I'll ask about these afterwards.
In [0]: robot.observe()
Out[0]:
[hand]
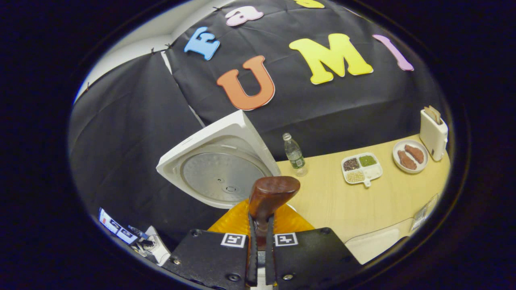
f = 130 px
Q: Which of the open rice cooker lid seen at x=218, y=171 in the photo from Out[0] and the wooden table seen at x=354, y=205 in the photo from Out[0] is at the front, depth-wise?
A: open rice cooker lid
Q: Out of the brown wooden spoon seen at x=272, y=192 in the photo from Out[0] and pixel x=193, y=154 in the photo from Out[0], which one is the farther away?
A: pixel x=193, y=154 in the photo from Out[0]
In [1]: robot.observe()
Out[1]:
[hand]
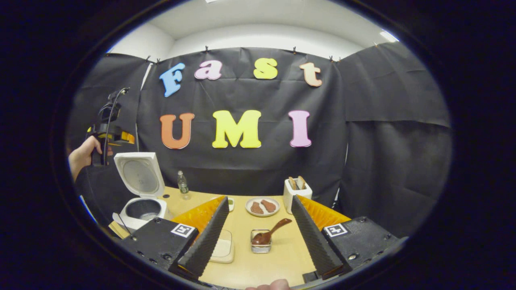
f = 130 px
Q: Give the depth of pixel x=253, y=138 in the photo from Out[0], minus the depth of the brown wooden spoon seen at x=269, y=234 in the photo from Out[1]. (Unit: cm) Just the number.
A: -20
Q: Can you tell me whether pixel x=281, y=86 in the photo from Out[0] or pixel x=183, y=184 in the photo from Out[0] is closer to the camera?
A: pixel x=183, y=184 in the photo from Out[0]
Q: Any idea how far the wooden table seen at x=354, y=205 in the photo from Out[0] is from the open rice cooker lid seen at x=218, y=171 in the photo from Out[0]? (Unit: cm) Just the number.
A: 42
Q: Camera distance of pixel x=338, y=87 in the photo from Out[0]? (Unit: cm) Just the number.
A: 46
